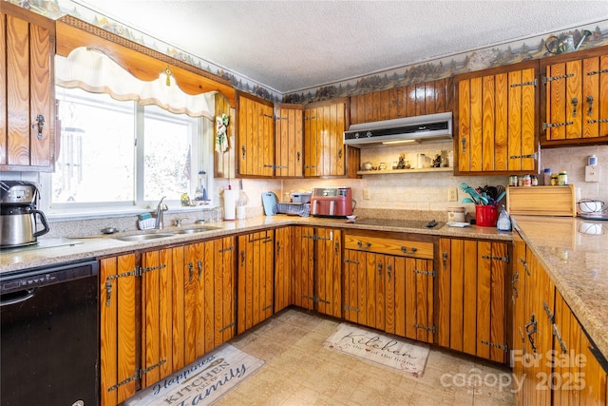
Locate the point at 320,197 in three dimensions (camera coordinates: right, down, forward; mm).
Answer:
(177, -61, 3051)

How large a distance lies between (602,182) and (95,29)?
3.69 metres

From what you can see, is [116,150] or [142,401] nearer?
[142,401]

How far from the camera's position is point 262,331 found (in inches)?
100

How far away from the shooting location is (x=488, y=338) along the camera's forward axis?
2.00 m

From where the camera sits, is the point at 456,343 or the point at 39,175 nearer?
the point at 39,175

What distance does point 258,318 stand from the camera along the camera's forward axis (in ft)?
8.32

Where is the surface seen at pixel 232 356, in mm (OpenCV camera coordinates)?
(-545, 1161, 2172)

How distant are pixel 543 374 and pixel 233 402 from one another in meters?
1.55

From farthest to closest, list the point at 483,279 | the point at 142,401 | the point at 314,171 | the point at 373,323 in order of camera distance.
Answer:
the point at 314,171 > the point at 373,323 > the point at 483,279 > the point at 142,401

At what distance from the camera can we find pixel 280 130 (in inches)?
125

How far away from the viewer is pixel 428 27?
89.2 inches

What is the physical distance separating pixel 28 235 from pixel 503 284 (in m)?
2.89

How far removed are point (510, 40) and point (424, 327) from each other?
2.53 meters

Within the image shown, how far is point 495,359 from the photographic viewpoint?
78.3 inches

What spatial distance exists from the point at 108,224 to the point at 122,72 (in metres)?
1.12

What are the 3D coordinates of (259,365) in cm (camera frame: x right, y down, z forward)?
(-32, 116, 205)

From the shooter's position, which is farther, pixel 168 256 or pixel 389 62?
pixel 389 62

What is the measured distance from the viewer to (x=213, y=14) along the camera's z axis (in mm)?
2070

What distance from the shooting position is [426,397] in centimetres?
173

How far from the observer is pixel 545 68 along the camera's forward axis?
6.69 ft

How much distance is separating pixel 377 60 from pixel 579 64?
152 cm

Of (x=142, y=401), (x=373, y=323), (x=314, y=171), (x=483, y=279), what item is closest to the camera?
(x=142, y=401)
